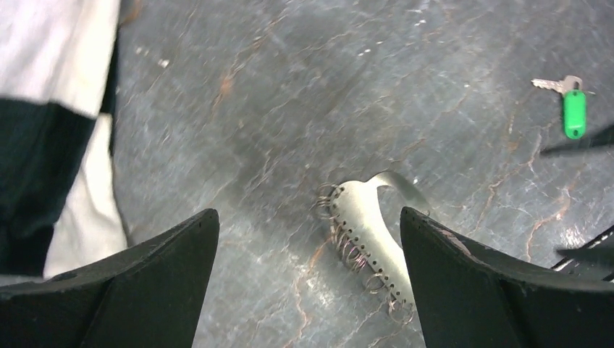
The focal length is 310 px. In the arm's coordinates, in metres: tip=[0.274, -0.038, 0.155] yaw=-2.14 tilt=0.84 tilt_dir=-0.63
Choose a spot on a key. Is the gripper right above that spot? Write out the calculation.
Key: at (572, 112)
Going straight down, the gripper lands at: (300, 188)
Error right in the picture ≈ 0.275 m
Error up in the picture ≈ 0.073 m
Picture right, in the arm's axes = (cos(yaw), sin(yaw)) = (cos(-2.14), sin(-2.14)) = (-0.539, -0.842)
Picture up, in the arm's axes = (-sin(yaw), cos(yaw)) = (0.842, -0.539)
Move = error right × picture right + error up × picture up = 0.275 × (-0.539, -0.842) + 0.073 × (0.842, -0.539) = (-0.087, -0.271) m
New position = tip + move = (0.274, -0.038) + (-0.087, -0.271) = (0.187, -0.309) m
Distance to move = √((-0.087)² + (-0.271)²) = 0.285 m
Lined up (within 0.02 m)? 0.285 ≥ 0.02, so no
